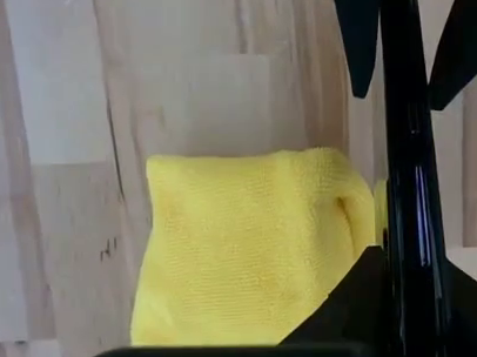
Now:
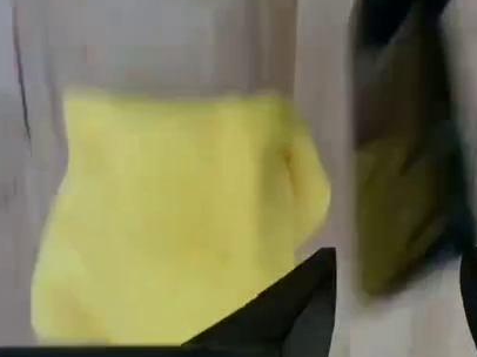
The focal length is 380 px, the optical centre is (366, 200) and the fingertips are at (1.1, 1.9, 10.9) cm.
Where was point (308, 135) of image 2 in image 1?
[362, 181]
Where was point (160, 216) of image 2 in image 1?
[229, 267]
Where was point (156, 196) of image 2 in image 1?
[226, 248]
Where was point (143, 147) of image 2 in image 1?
[212, 204]
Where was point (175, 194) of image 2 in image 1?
[241, 245]
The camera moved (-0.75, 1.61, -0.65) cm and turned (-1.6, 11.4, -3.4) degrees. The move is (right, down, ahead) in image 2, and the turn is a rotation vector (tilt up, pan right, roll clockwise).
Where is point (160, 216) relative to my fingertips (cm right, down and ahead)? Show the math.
Match in image 1: (229, 267)
Lens distortion: small
Without the rotation = (229, 267) rotated by (1.6, -11.4, 3.4) degrees = (133, 251)
Disparity in y = 251 - 216 = 35 px
Pixels from centre = 251 - 200 = 51 px
Depth = (focal length * move down - pixels from centre * move ahead) / disparity = (380 * 1.61 - 51 * (-0.65)) / 35 = (611.8 - (-33.15)) / 35 = 644.95 / 35 = 18.4 cm
Right of the camera = (x - centre x) * depth / focal length = (160 - 366) * 18.4 / 380 = -10.0 cm
Down from the camera = (y - centre y) * depth / focal length = (216 - 200) * 18.4 / 380 = 0.8 cm
From the fingertips = (right, down, depth) - fingertips = (-10.0, 0.8, 18.4) - (1.1, 1.9, 10.9) = (-11.1, -1.1, 7.5) cm
Between the fingers? no
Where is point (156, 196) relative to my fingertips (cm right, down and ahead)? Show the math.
Match in image 1: (226, 248)
Lens distortion: small
Without the rotation = (226, 248) rotated by (1.6, -11.4, 3.4) degrees = (130, 230)
Disparity in y = 230 - 196 = 34 px
Pixels from centre = 230 - 200 = 30 px
Depth = (focal length * move down - pixels from centre * move ahead) / disparity = (380 * 1.61 - 30 * (-0.65)) / 34 = (611.8 - (-19.5)) / 34 = 631.3 / 34 = 18.6 cm
Right of the camera = (x - centre x) * depth / focal length = (156 - 366) * 18.6 / 380 = -10.3 cm
Down from the camera = (y - centre y) * depth / focal length = (196 - 200) * 18.6 / 380 = -0.2 cm
From the fingertips = (right, down, depth) - fingertips = (-10.3, -0.2, 18.6) - (1.1, 1.9, 10.9) = (-11.4, -2.1, 7.7) cm
Between the fingers? no
